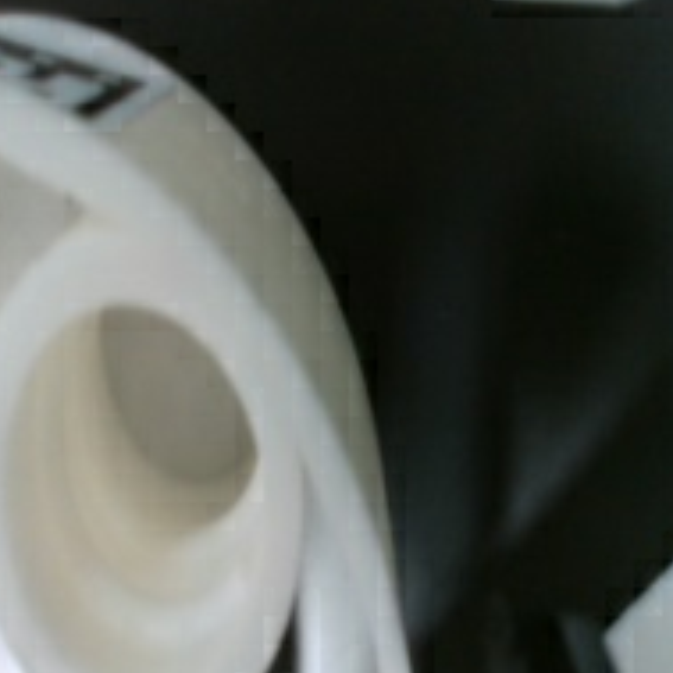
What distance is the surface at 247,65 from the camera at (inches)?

3.1 inches

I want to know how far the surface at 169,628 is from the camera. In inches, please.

3.1 inches

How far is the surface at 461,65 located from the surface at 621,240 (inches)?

1.1 inches

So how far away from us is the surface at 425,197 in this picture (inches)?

3.2 inches

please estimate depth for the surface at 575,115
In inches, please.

3.2 inches

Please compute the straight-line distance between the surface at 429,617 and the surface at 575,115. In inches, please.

2.0 inches

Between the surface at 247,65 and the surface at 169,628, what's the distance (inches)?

1.8 inches

